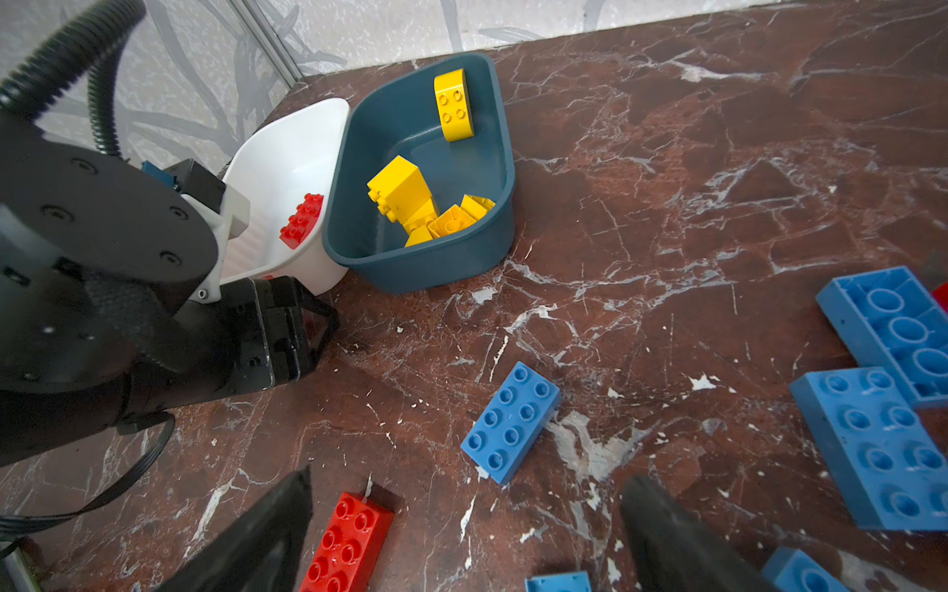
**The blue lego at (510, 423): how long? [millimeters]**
Around 62 millimeters long.

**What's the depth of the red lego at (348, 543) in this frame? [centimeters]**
That's 19.9 centimeters.

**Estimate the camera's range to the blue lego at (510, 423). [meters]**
That's 0.205 meters.

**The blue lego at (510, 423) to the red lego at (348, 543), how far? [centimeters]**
About 11.7 centimeters, straight-line.

